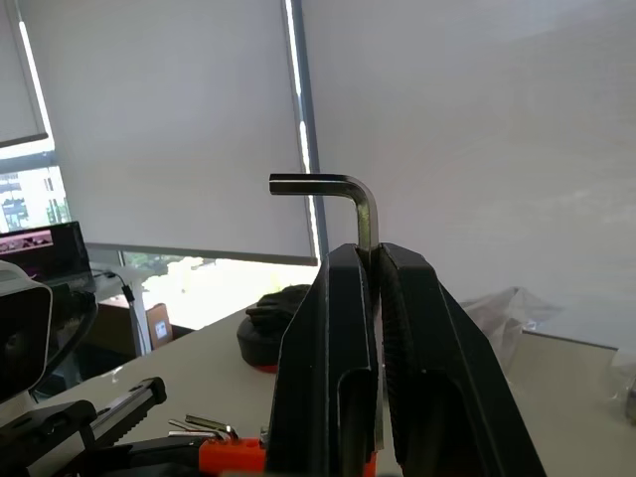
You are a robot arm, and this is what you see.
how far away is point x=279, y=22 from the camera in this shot 0.83 m
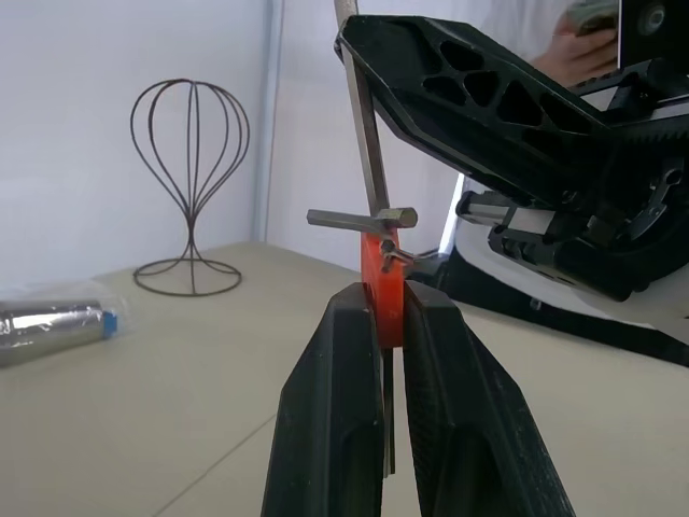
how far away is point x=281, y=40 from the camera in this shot 0.92 m
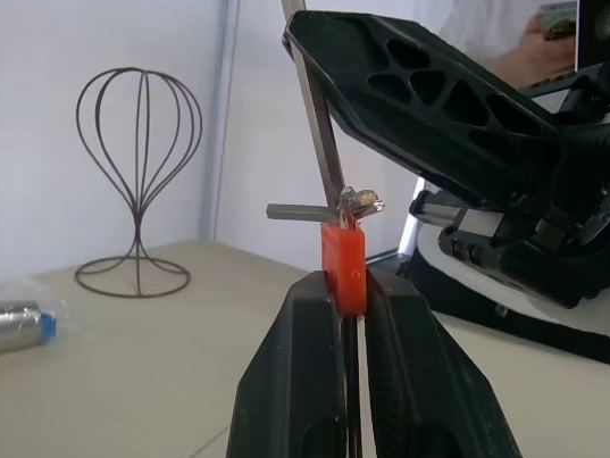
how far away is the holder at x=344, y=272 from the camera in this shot 0.09 m
